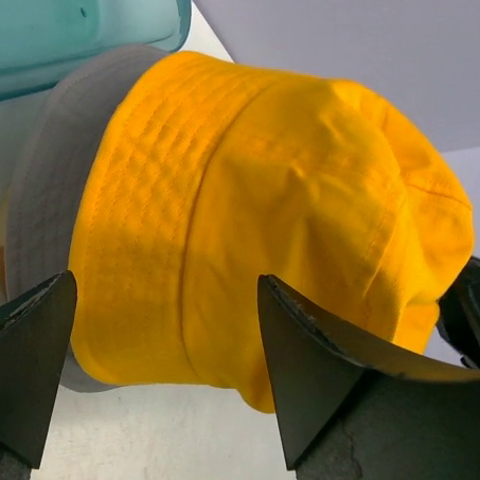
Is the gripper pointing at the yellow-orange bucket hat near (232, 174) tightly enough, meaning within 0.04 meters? Yes.
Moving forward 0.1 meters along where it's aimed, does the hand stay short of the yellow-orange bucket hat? No.
